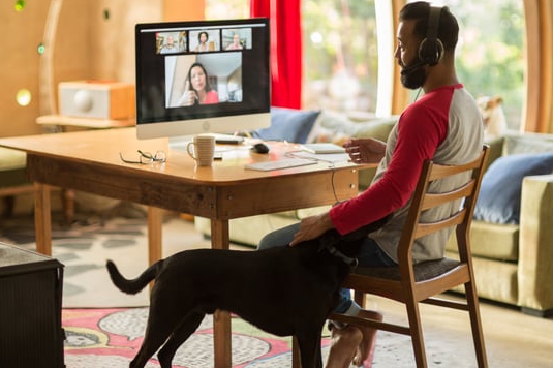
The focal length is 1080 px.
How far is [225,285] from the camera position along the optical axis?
137 inches

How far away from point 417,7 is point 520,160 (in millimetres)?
1908

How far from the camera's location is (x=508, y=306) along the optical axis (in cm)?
502

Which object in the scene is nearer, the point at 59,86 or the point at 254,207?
the point at 254,207

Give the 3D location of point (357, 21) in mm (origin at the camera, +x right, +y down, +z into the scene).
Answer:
(535, -1080, 7122)

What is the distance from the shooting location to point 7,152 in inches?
272

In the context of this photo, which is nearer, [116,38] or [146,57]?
[146,57]

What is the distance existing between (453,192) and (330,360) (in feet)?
2.72

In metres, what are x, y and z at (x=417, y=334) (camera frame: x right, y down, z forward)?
(0.46, 0.49, 3.52)

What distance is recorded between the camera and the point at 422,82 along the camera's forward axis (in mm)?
3582

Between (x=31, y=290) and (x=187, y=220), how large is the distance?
12.2 ft

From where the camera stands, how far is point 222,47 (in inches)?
173

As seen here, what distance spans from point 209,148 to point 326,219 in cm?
75

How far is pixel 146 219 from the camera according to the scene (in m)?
7.13

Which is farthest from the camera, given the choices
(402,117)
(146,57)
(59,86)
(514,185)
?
(59,86)

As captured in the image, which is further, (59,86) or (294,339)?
(59,86)

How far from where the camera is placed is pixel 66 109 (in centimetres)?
703

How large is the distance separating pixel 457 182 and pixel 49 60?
4.24 metres

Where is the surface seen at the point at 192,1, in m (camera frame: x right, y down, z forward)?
(-0.56, -1.21, 7.13)

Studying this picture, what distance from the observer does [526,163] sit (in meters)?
5.19

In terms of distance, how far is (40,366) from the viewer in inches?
134

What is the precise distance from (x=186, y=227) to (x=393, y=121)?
1.58 meters

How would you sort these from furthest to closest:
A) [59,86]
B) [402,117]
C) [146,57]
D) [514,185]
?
[59,86]
[514,185]
[146,57]
[402,117]
